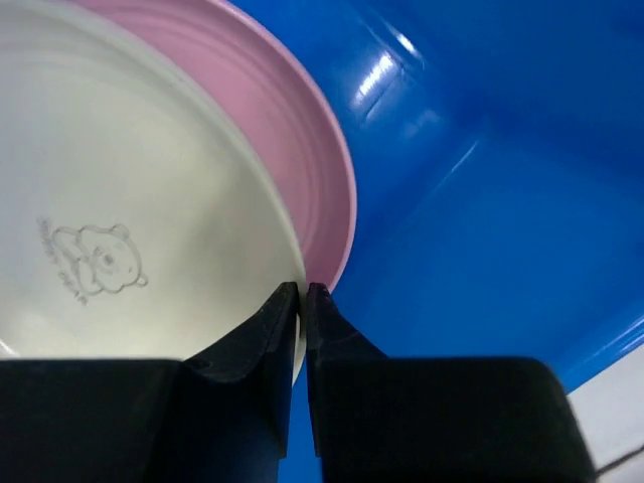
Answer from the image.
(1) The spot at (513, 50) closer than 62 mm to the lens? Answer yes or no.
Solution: No.
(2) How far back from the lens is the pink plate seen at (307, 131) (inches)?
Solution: Roughly 7.6 in.
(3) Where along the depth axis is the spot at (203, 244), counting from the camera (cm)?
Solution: 15.8 cm from the camera.
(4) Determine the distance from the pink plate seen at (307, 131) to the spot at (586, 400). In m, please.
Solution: Just about 0.393 m.
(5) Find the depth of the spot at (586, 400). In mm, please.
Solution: 388 mm.
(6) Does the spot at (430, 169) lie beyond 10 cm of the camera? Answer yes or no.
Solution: Yes.
